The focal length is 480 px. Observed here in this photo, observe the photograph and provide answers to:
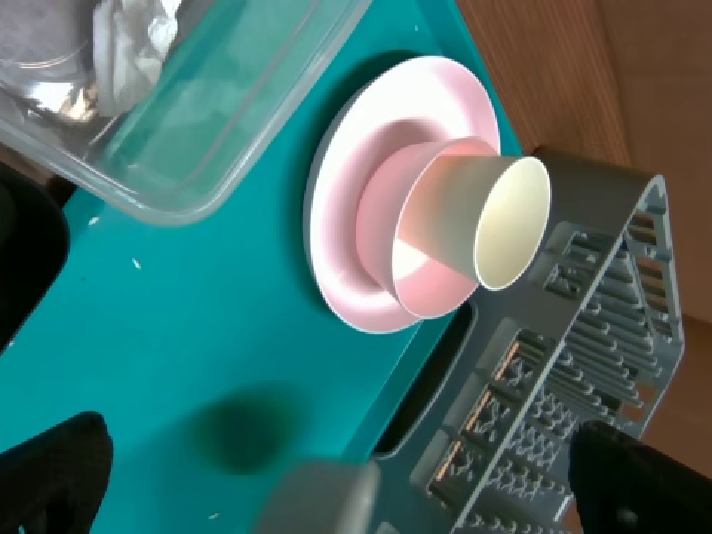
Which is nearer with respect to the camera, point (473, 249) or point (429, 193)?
point (473, 249)

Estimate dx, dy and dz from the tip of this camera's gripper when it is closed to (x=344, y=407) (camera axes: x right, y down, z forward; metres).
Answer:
(-0.005, 0.077, 0.285)

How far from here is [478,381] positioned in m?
0.40

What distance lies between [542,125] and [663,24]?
19.3 centimetres

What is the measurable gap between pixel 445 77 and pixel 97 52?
0.20 metres

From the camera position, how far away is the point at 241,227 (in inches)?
10.41

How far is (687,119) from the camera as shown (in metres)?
0.60

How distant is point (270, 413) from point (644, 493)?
280mm

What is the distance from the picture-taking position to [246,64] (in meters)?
0.18

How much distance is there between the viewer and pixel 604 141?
53.9cm

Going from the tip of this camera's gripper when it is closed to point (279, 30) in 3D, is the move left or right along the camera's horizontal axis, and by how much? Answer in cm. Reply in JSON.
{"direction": "left", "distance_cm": 2.2}

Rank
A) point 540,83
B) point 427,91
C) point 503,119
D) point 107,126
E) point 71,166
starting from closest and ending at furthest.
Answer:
1. point 71,166
2. point 107,126
3. point 427,91
4. point 503,119
5. point 540,83

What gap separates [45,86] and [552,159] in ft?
1.28

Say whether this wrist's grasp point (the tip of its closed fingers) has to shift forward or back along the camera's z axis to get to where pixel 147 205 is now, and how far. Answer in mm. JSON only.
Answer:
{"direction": "forward", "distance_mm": 31}

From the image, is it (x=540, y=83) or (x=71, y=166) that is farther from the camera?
(x=540, y=83)

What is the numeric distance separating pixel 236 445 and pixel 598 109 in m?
0.48

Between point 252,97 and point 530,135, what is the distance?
13.58 inches

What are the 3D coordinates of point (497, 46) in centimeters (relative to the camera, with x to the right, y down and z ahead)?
(10.6, -16.6, 36.4)

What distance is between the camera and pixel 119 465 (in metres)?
0.26

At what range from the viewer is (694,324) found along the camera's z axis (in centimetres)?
119.5

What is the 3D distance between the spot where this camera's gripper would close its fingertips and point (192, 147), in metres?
0.11

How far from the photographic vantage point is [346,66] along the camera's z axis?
0.909 ft

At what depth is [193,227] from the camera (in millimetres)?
245

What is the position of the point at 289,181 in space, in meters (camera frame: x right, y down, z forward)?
(-0.038, -0.049, 0.277)

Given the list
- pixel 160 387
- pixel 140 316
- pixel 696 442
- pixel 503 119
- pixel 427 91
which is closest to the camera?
pixel 140 316

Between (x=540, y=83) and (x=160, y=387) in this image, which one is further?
(x=540, y=83)

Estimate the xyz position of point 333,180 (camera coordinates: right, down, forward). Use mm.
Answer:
(-14, -51, 281)
